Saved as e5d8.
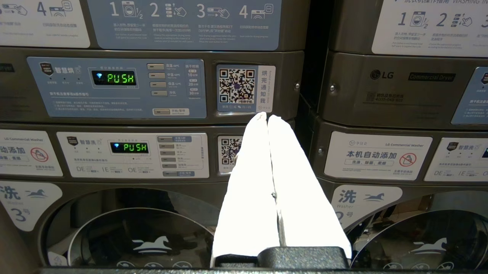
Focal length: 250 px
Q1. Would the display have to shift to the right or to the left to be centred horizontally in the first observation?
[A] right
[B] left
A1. [A]

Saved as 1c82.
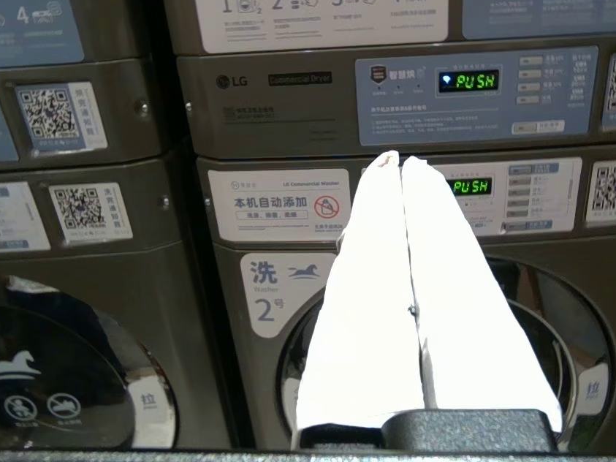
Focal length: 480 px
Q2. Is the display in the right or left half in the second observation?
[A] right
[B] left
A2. [A]

